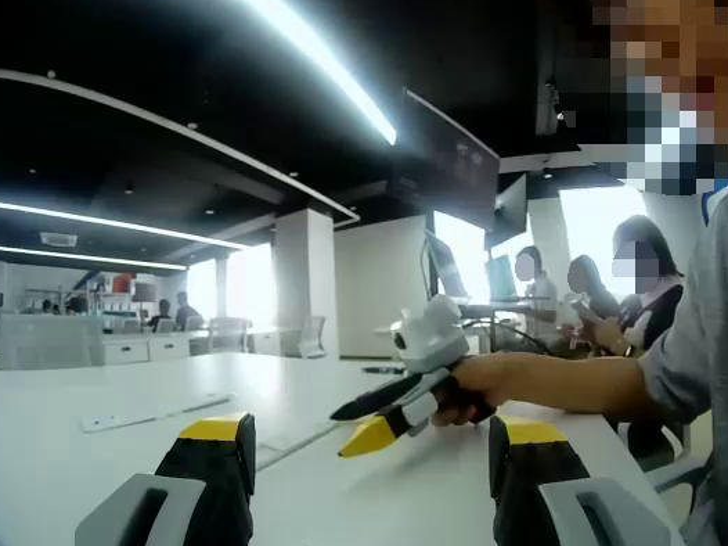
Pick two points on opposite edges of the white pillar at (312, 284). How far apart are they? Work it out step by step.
Actual size: about 92.4 cm
Edges: (277, 286), (333, 283)
Size in pixels = sqrt((333 - 277)^2 + (286 - 283)^2) = 56 px
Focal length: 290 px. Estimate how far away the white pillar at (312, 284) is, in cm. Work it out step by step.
Distance = focal length * actual size / size in pixels = 290 * 92.4 / 56 = 478.5 cm
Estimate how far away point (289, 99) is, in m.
2.281
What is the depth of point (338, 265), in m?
5.280
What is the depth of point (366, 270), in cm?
505.0
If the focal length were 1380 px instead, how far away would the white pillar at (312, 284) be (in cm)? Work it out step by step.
Distance = focal length * actual size / size in pixels = 1380 * 92.4 / 56 = 2277.0 cm
